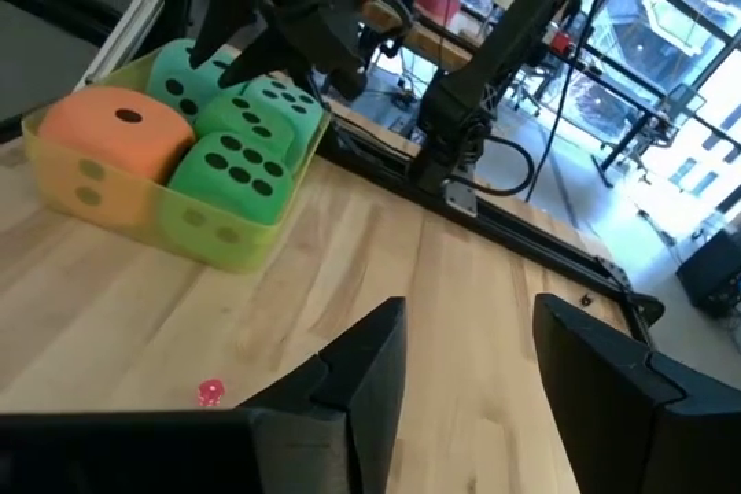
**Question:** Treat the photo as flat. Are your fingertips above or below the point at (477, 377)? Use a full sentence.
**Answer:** The fingertips appear above the point at (477, 377) in the photo.

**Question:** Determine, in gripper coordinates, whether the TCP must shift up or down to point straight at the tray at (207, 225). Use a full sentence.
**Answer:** In the gripper frame, pointing straight at the tray at (207, 225) requires the gripper to move down.

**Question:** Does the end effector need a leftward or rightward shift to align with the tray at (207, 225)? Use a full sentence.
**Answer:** For alignment with the tray at (207, 225), the direction of travel is left.

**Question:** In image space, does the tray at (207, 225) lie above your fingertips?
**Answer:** Yes.

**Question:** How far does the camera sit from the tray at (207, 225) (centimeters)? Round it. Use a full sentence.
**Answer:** The tray at (207, 225) is at a depth of 34 cm.

